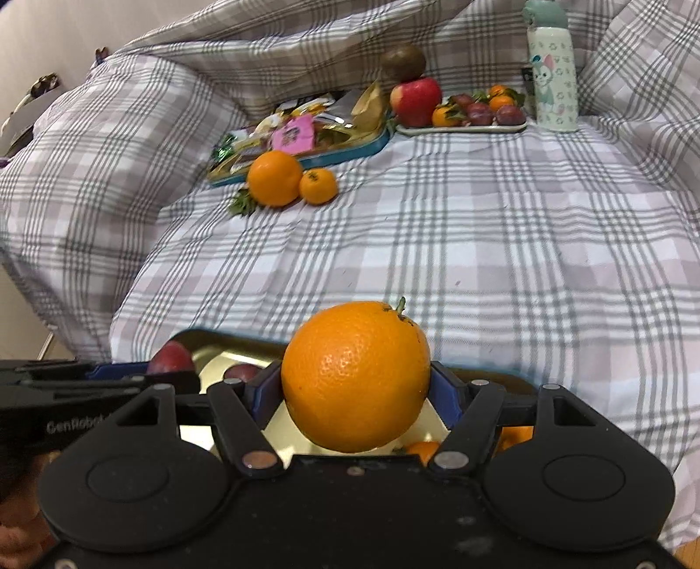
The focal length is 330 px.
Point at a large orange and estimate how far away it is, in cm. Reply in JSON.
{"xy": [355, 366], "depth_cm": 11.0}
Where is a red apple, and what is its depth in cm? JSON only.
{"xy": [414, 101], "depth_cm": 39.1}
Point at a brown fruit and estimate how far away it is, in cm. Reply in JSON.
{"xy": [404, 62], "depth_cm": 36.2}
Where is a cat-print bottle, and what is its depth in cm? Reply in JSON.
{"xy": [550, 46], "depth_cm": 27.4}
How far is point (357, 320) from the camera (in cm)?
12.1
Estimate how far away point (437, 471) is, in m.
0.05
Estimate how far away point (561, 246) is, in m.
0.23
